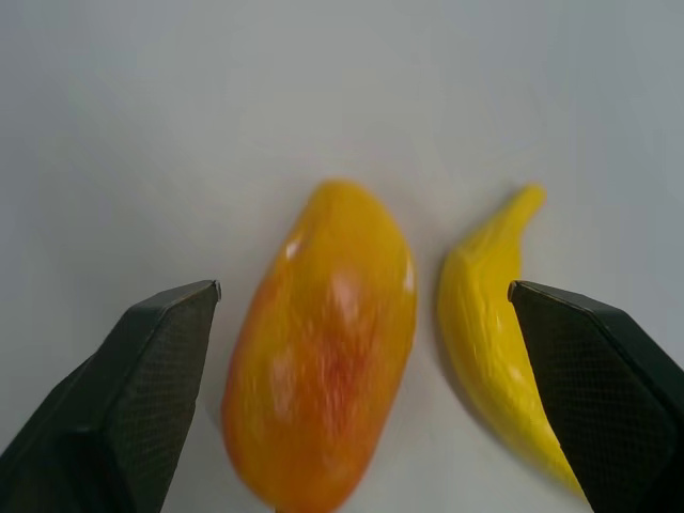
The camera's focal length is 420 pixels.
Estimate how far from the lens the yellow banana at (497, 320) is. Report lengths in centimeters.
Depth: 13.9 centimeters.
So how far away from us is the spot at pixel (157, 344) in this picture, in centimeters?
That's 6.8 centimeters.
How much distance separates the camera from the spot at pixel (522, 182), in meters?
The spot at pixel (522, 182) sits about 0.175 meters away.
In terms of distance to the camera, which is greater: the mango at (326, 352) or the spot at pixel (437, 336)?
That's the spot at pixel (437, 336).
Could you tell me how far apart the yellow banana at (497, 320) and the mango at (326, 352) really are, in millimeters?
That's roughly 61 millimeters.
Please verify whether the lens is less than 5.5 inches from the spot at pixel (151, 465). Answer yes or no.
Yes
